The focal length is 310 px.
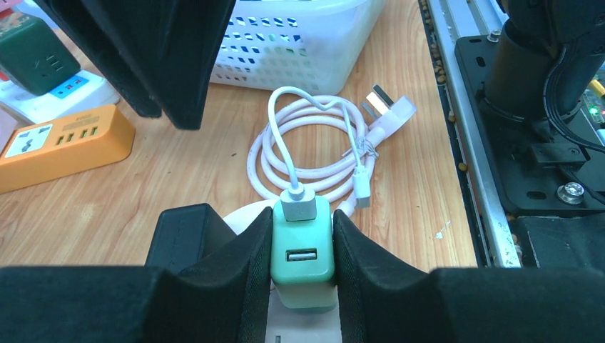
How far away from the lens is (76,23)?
0.13 m

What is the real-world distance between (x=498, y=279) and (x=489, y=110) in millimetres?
245

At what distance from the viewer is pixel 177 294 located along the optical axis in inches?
1.56

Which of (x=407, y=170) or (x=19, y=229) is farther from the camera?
(x=19, y=229)

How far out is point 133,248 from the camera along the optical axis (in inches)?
8.91

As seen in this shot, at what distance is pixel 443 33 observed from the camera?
0.33 meters

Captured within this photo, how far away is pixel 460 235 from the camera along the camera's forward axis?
0.19m

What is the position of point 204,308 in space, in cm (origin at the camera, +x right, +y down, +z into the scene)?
(-1.6, 2.1, 4.9)

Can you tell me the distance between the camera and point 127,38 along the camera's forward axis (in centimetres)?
11.2

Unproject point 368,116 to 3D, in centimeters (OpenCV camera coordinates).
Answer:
(5.3, -5.1, 26.9)

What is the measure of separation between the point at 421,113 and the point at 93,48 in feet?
0.76

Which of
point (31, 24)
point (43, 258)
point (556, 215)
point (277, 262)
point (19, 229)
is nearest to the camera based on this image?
point (277, 262)

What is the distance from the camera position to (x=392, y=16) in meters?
0.37

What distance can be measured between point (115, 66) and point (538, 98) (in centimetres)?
25.6

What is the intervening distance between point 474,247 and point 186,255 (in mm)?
170

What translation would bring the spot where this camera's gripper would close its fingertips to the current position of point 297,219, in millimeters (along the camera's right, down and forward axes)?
(-4, 0, -21)

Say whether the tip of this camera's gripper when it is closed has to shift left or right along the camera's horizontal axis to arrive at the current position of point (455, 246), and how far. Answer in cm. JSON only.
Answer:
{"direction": "right", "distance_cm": 9.2}

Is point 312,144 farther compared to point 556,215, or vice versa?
point 312,144

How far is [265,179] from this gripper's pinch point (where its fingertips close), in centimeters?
10.4

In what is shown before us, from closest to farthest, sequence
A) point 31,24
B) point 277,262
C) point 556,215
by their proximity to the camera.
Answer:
1. point 277,262
2. point 556,215
3. point 31,24

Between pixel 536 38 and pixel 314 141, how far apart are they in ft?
0.54

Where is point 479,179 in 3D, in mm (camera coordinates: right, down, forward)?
(122, 4, 217)

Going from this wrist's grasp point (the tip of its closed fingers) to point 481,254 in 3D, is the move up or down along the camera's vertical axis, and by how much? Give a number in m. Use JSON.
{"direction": "down", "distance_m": 0.032}

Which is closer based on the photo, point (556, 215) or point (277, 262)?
point (277, 262)

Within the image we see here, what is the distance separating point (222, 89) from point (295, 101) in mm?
95

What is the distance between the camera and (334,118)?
0.27 m

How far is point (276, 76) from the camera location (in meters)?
0.28
